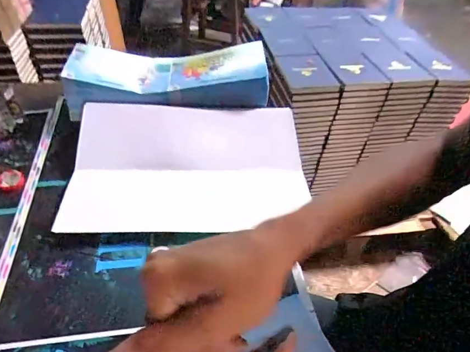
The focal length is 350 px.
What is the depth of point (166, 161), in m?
0.477
